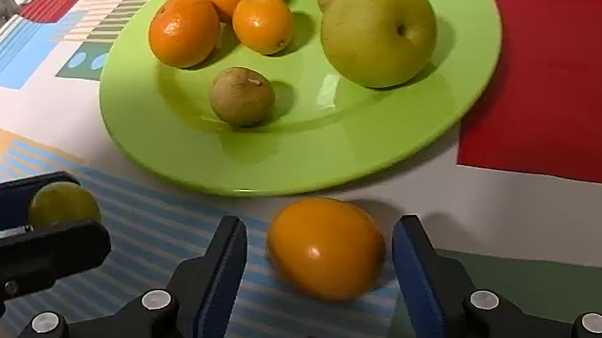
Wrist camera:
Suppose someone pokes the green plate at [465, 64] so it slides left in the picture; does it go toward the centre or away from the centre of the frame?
Toward the centre.

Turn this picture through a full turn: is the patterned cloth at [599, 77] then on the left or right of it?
Right.

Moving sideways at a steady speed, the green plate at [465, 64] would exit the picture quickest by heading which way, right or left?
Right.

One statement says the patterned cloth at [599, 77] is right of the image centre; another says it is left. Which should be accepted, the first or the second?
The first.

